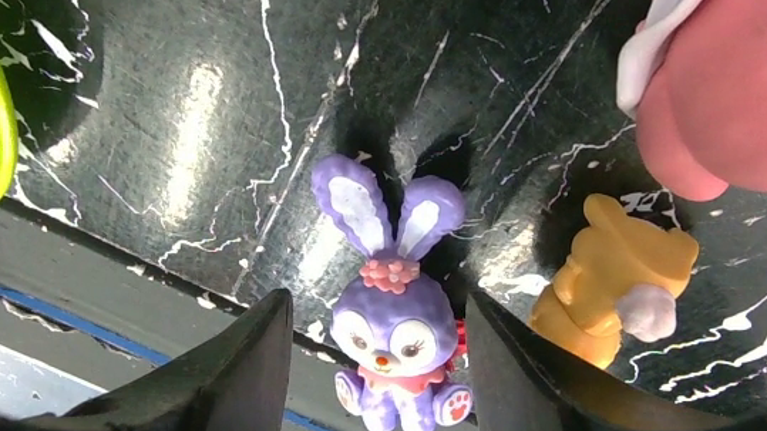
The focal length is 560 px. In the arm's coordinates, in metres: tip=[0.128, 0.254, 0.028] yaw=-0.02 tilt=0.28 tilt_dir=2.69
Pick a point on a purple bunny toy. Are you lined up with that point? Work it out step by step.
Purple bunny toy: at (393, 325)
Where the gripper would land: (377, 297)
Offset right in the image: about 0.006 m
Offset up in the image: about 0.000 m
Image right, in the arm's axes = (cos(yaw), sin(yaw)) = (cos(-0.02), sin(-0.02)) = (1.000, -0.020)
Image up, in the arm's axes = (-sin(yaw), cos(yaw)) = (0.020, 1.000)
Move = offset right * image right + offset up * image up = 0.006 * (1.000, -0.020) + 0.000 * (0.020, 1.000) = (0.006, 0.000) m
New position = tip + move = (0.128, 0.254) + (0.006, 0.000) = (0.134, 0.254) m
Distance to move = sqrt(0.006^2 + 0.000^2) = 0.006 m
Lined up (within 0.02 m)? 0.006 < 0.02, so yes
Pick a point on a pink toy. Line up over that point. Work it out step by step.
Pink toy: at (725, 84)
Where the gripper would land: (377, 297)
Offset right in the image: about 0.055 m
Offset up in the image: about 0.076 m
Image right, in the arm's axes = (cos(yaw), sin(yaw)) = (cos(-0.02), sin(-0.02)) = (1.000, -0.020)
Image up, in the arm's axes = (-sin(yaw), cos(yaw)) = (0.020, 1.000)
Move = offset right * image right + offset up * image up = 0.055 * (1.000, -0.020) + 0.076 * (0.020, 1.000) = (0.057, 0.075) m
New position = tip + move = (0.128, 0.254) + (0.057, 0.075) = (0.185, 0.329) m
Distance to move = sqrt(0.057^2 + 0.075^2) = 0.094 m
Lined up before moving (within 0.02 m)? 0.094 >= 0.02, so no
